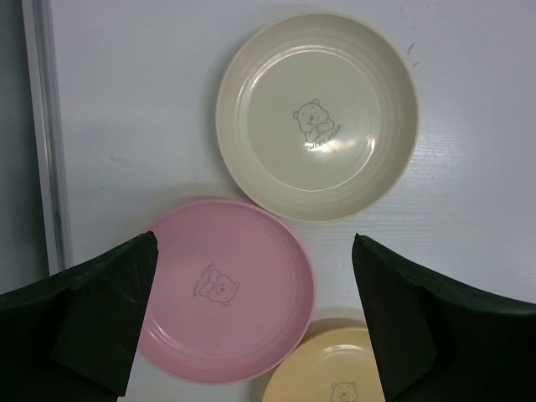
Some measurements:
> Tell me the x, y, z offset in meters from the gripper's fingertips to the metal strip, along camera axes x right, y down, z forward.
(-0.207, -0.101, 0.167)
